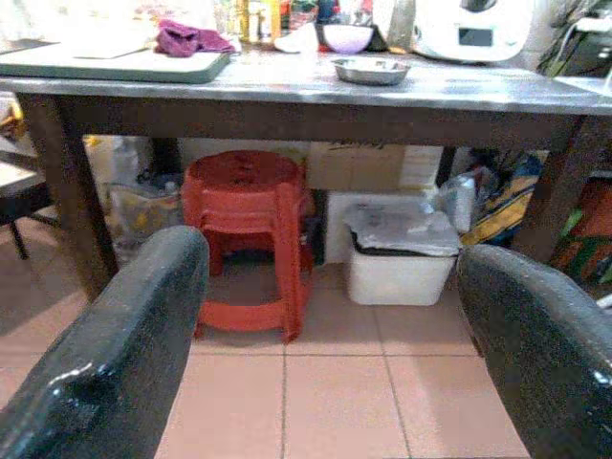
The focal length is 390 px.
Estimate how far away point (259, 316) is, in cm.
100.8
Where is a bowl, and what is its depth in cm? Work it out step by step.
Pixel: (345, 38)
Opposite edges: (324, 38), (369, 41)
Size in pixels = sqrt((369 - 324)**2 + (41 - 38)**2) = 45 px
Physical size ~ 12.3 cm
Distance from the camera = focal length * physical size / size in pixels = 390 * 12.3 / 45 = 106.6 cm
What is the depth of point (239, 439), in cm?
87.0
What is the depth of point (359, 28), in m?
1.116
